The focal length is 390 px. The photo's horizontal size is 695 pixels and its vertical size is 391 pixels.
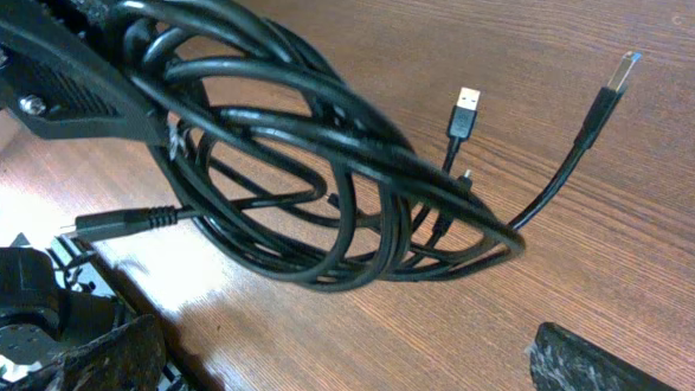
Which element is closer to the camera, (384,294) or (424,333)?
(424,333)

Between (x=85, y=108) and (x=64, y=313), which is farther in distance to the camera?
(x=64, y=313)

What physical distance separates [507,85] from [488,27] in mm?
91

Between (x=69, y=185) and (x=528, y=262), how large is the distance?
67.5 centimetres

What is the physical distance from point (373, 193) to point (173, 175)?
29.2cm

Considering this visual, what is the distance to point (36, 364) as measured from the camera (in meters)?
0.362

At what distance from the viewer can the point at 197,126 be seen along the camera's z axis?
0.112 metres

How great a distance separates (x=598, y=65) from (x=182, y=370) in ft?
1.716

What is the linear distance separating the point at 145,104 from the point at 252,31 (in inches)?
1.73

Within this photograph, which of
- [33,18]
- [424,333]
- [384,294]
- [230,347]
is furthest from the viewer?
[230,347]

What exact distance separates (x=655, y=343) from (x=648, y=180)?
5.17 inches

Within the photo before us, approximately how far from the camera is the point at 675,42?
0.360 metres

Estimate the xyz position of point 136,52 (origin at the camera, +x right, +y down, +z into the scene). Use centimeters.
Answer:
(-6.4, -4.3, 11.7)

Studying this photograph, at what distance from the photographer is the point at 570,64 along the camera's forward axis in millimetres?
390

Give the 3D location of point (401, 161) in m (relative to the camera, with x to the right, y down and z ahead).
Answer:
(0.014, -0.008, 0.097)

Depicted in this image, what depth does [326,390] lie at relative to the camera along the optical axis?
342 mm

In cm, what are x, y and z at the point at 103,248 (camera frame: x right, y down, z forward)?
(-33.6, 7.3, 52.8)

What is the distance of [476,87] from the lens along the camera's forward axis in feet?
1.374

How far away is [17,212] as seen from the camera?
641 millimetres

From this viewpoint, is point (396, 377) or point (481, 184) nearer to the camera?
point (396, 377)

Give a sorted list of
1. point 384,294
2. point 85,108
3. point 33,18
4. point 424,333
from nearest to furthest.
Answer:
point 33,18, point 85,108, point 424,333, point 384,294

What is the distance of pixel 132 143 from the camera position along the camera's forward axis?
0.603m

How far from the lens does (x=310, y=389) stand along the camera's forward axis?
0.348 metres
